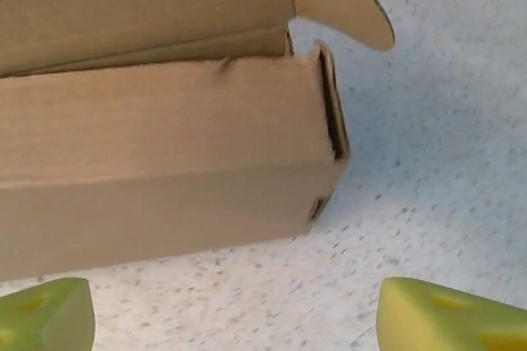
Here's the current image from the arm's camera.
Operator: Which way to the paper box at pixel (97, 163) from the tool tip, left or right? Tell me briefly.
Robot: Hmm, left.
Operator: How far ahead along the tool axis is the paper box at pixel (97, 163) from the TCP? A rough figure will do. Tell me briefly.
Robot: About 4in.
